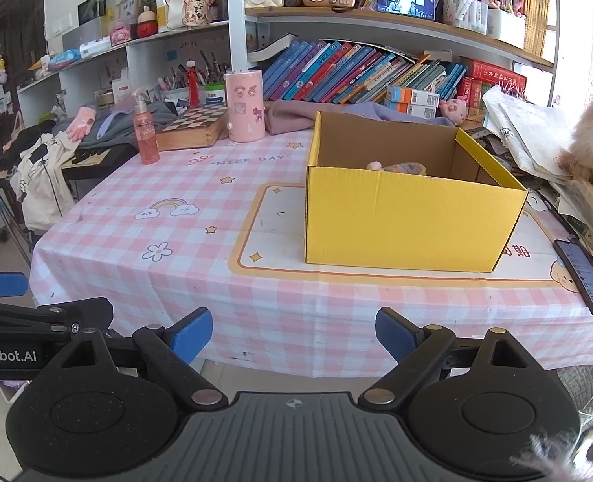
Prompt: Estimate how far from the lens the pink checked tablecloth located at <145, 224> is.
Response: The depth is 38.7 centimeters.

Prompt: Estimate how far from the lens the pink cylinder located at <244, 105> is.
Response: The depth is 58.1 centimeters.

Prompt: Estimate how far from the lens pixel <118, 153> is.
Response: The depth is 59.3 centimeters.

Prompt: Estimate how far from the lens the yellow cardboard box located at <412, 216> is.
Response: The depth is 27.1 centimeters.

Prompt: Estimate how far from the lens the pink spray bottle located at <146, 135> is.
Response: The depth is 52.4 centimeters.

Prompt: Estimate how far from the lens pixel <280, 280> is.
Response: The depth is 30.8 centimeters.

